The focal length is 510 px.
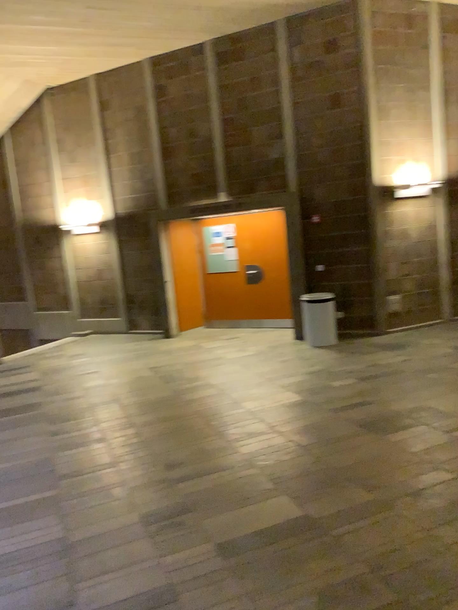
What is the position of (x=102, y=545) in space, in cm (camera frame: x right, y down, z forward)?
(-72, 142, 290)

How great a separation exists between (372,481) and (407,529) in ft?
1.80

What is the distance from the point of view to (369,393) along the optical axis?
16.2ft

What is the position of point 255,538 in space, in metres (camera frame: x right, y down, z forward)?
(0.15, 1.34, 2.83)

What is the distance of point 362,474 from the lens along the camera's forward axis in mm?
3422

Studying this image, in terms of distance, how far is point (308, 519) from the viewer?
2.95 m

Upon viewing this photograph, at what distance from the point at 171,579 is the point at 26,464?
2.01 m

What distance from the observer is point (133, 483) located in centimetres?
360

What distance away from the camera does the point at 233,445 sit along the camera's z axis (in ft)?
13.4

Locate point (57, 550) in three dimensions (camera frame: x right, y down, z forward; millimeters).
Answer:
(-976, 1443, 2896)

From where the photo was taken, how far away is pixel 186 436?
439 centimetres

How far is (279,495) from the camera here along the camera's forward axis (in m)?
3.25

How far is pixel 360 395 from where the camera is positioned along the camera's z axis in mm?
4918

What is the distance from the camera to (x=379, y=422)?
427 cm
